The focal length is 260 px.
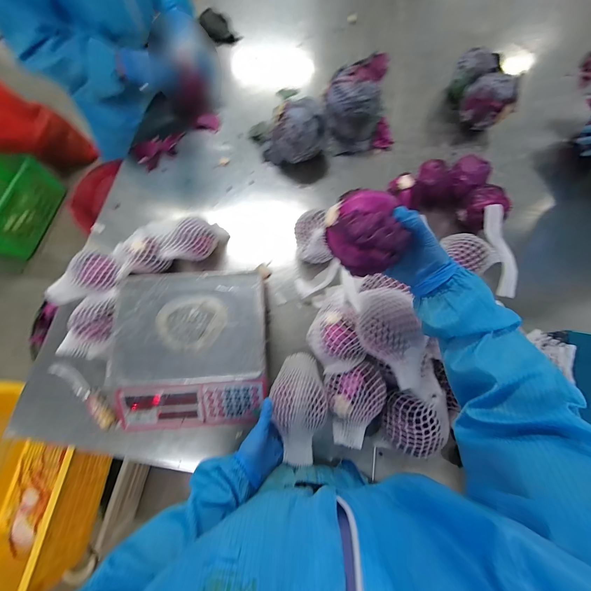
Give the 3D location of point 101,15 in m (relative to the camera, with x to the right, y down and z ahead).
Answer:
(-0.509, -0.734, 0.686)

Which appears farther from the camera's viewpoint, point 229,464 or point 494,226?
point 494,226

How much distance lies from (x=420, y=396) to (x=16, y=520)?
145.4cm

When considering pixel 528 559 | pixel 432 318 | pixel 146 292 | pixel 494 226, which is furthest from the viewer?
pixel 494 226

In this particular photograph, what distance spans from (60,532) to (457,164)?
1596 millimetres

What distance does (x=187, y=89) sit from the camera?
81.4 centimetres

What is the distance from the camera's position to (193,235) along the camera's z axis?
0.607 m

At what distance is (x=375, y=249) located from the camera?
1.042 ft

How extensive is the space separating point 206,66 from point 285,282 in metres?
0.735

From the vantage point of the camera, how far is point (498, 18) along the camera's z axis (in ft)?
3.414

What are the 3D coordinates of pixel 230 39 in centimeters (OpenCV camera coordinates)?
(-25.4, -100.7, 103.0)

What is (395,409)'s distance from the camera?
19.77 inches

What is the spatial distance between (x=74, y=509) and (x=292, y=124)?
1346 mm

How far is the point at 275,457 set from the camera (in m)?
0.475

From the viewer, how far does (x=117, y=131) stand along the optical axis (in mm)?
957

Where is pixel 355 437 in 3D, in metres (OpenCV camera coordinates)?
(0.111, 0.264, 0.488)

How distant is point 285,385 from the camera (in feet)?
1.659

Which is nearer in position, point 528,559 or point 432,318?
point 528,559

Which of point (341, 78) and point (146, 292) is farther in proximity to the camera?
point (341, 78)

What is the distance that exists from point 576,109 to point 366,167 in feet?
2.500

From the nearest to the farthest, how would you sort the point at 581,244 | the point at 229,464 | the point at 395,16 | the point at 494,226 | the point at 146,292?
the point at 229,464 → the point at 146,292 → the point at 494,226 → the point at 581,244 → the point at 395,16

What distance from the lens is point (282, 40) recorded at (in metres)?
1.048

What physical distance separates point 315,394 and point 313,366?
0.076m
